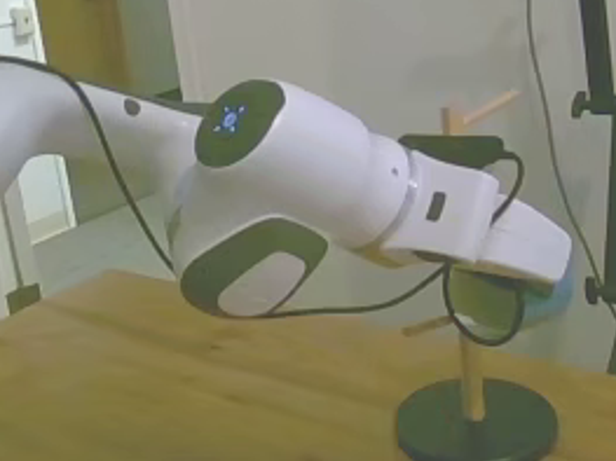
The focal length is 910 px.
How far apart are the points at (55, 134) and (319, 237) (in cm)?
18.0
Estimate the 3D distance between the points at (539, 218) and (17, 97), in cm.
36.2
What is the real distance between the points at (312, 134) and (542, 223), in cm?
18.0
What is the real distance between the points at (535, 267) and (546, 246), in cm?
1.8
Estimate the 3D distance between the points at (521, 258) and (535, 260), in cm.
1.3
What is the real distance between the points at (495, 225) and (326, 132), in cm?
13.9
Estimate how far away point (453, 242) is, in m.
0.611
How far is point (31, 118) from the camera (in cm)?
48.5
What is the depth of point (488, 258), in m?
0.618
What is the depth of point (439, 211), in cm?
62.3
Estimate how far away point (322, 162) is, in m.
0.584
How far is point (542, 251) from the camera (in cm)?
62.9
